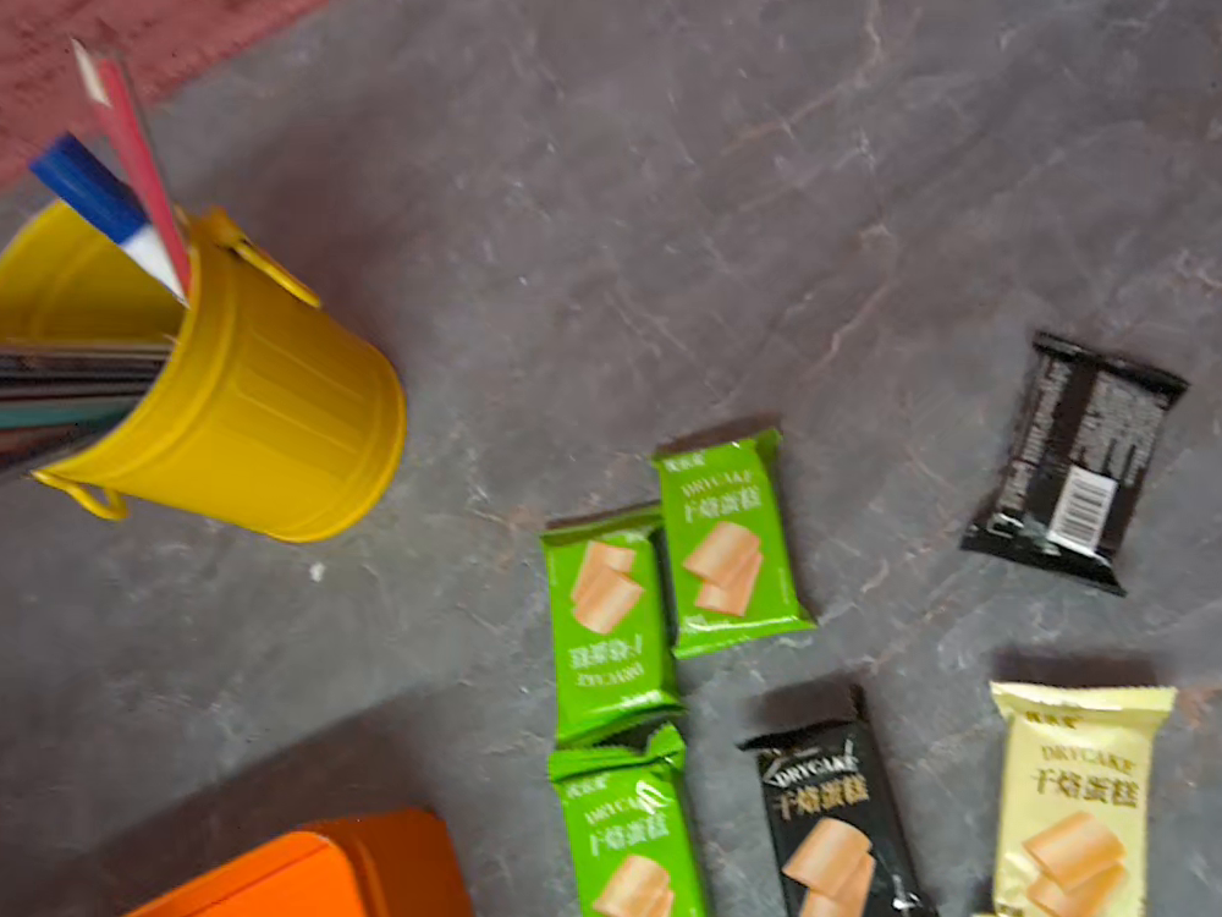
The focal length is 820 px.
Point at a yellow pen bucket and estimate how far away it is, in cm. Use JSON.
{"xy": [259, 438], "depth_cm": 29.5}
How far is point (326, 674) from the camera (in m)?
0.349
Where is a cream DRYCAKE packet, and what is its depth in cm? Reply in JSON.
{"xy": [1066, 901], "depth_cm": 25.5}
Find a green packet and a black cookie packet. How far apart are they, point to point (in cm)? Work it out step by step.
Green packet: pixel (634, 871), depth ≈ 28.8 cm
Black cookie packet: pixel (1057, 510), depth ≈ 28.0 cm
Difference in the image plane ≈ 18.6 cm
Depth difference = 28.8 - 28.0 = 0.8 cm
Distance = √(difference in the image plane² + depth difference²) = √(18.6² + 0.8²) = 18.6 cm
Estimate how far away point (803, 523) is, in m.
0.315
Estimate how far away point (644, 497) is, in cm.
33.3
